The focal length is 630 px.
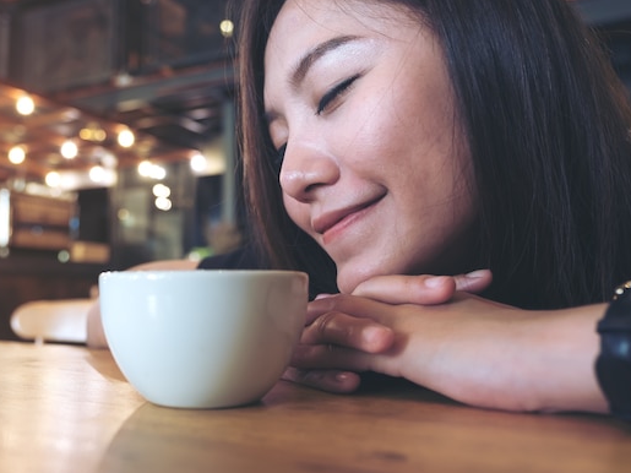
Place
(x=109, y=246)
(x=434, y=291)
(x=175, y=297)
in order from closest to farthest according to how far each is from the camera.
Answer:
1. (x=175, y=297)
2. (x=434, y=291)
3. (x=109, y=246)

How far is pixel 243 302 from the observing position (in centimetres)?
45

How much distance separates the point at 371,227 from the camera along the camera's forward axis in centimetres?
92

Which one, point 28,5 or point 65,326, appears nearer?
point 65,326

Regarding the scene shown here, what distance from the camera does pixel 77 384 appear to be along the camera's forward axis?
1.89ft

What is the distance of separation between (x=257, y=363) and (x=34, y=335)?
3.93 feet

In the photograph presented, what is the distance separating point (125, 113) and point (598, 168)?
17.4 ft

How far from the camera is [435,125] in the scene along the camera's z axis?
90 cm

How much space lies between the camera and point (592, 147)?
983 mm

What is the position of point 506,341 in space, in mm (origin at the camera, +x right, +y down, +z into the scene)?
(150, 82, 504)

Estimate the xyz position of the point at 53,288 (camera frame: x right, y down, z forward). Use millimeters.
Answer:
(-1494, 297, 3548)

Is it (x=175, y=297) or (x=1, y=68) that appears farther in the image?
(x=1, y=68)

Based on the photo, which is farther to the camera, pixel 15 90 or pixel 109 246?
pixel 109 246

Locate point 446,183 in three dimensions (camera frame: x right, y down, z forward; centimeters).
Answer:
(19, -8, 91)

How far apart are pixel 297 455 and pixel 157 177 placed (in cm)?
604

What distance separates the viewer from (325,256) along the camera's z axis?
4.18 feet

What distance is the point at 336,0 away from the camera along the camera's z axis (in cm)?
97

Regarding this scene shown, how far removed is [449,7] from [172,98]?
4.81 meters

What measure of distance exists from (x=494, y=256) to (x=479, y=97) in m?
0.25

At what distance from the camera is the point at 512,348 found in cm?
50

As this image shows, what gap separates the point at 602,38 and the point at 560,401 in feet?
3.41

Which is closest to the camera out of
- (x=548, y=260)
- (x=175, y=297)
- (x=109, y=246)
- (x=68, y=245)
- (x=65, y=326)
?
(x=175, y=297)

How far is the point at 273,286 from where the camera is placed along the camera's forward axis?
0.46 metres
